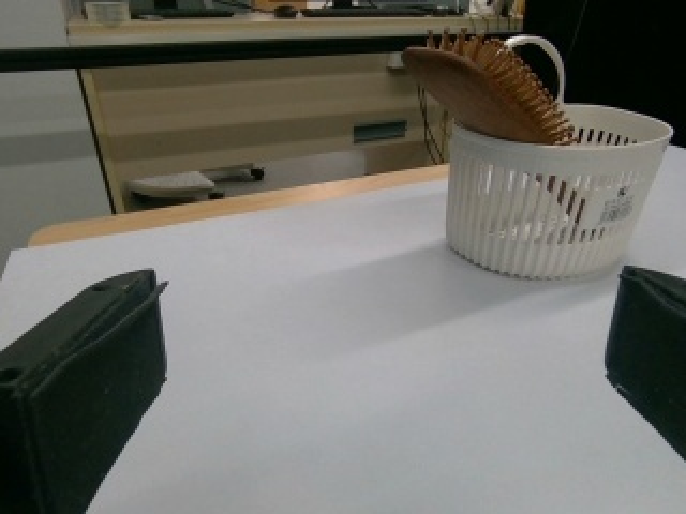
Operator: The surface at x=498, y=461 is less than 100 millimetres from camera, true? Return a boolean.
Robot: false
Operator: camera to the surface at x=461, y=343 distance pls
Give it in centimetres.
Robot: 28.1 centimetres
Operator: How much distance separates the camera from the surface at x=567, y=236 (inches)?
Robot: 12.7 inches
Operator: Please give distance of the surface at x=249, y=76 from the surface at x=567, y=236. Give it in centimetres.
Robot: 124.4 centimetres
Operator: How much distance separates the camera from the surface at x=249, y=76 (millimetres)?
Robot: 1367 millimetres
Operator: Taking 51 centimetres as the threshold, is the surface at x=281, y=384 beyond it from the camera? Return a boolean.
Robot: false
